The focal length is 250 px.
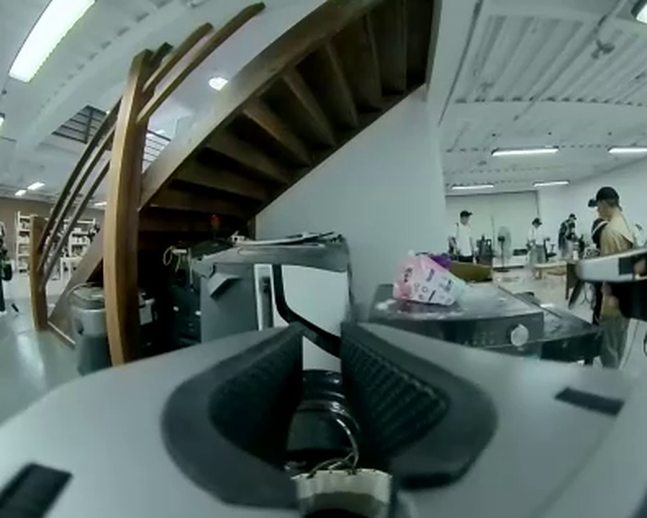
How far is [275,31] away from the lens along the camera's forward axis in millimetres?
927

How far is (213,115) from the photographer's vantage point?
3.393 feet

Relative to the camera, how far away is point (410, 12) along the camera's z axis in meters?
0.998

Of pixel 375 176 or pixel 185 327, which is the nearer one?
pixel 185 327

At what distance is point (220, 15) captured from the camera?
861mm

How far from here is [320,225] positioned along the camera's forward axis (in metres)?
2.235

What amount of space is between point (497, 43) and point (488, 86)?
67.0 centimetres

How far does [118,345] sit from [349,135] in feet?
7.621

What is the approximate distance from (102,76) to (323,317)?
7.784 ft

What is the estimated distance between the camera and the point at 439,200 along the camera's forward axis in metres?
2.011

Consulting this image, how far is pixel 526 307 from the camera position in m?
0.726

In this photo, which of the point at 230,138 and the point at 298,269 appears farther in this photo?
the point at 230,138

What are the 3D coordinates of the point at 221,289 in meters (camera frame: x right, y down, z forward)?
(-0.423, 0.138, 1.009)

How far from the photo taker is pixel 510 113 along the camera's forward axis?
228.1 centimetres

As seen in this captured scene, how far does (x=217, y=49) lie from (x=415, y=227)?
199.6cm

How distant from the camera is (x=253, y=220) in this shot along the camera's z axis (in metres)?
2.397

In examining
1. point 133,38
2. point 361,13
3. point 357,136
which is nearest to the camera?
point 361,13

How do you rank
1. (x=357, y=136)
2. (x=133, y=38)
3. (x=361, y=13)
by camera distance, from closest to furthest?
(x=361, y=13) < (x=133, y=38) < (x=357, y=136)

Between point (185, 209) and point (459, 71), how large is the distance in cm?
231.4

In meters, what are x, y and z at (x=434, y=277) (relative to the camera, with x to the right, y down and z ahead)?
(0.429, 0.084, 0.929)

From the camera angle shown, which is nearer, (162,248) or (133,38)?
(133,38)

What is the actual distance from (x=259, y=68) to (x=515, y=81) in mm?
2501

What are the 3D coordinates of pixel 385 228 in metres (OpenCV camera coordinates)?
(0.546, -0.255, 2.119)
